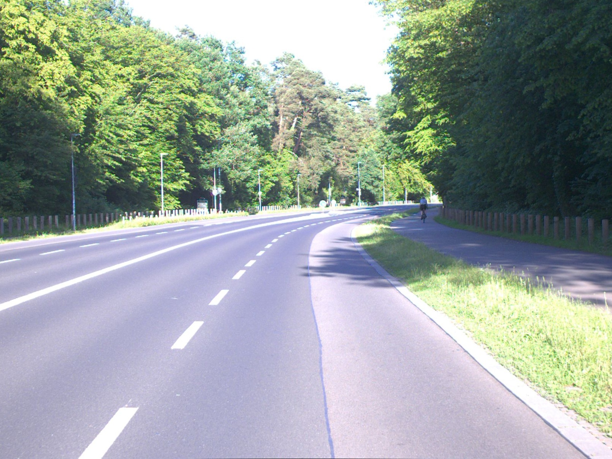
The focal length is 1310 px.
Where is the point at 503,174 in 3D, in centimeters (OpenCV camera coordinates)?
(929, -258, 6174)

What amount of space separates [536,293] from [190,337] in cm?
617

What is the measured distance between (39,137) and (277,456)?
63.8 m

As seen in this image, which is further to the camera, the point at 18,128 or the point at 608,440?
the point at 18,128

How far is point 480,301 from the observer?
18638mm

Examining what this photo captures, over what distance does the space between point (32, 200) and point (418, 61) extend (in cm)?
2344

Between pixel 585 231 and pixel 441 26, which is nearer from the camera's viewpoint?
pixel 585 231

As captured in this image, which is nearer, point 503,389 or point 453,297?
point 503,389

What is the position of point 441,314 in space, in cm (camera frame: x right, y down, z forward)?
(180, 112, 1740)

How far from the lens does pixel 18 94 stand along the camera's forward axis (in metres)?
69.6

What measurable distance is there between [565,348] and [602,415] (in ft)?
12.2

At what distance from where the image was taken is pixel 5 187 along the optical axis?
65.2 m

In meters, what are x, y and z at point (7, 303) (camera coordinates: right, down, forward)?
(-4.25, 1.04, 18.65)

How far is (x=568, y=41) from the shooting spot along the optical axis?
116 ft

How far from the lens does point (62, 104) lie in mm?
71891

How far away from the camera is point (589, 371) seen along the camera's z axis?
11.2m

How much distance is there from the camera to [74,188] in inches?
3072

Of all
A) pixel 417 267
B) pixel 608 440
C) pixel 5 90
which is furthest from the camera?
pixel 5 90

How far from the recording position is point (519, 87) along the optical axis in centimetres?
4678

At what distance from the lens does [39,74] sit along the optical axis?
6834cm

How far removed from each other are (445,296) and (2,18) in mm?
53475

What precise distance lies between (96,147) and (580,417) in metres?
70.9

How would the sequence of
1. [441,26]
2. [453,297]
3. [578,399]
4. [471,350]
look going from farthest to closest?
[441,26], [453,297], [471,350], [578,399]
